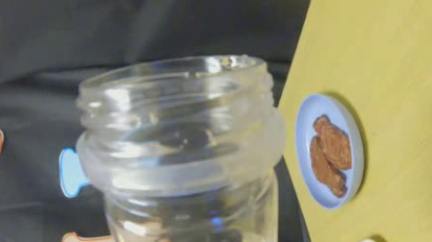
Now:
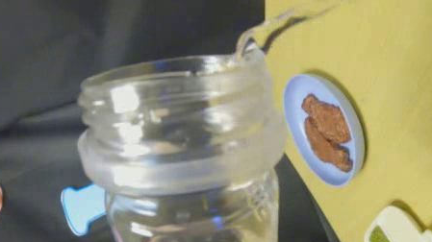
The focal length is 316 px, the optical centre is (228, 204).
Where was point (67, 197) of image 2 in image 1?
[65, 157]
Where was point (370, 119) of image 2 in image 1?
[374, 154]
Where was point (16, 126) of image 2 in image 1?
[34, 80]
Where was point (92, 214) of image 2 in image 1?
[85, 180]
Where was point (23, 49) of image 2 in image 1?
[61, 8]
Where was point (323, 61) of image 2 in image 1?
[345, 87]
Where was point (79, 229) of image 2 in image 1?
[70, 190]
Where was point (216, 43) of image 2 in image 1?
[246, 41]
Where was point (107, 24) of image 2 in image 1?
[149, 0]
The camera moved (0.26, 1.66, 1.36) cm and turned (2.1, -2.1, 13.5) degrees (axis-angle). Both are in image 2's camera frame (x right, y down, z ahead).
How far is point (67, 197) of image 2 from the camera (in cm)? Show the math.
Match in image 1: (65, 157)
Lens distortion: too large to triangulate
Depth by eye ≈ 76.6 cm
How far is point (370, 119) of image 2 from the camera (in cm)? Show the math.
Match in image 1: (374, 154)
Lens distortion: too large to triangulate
Depth by eye ≈ 35.5 cm
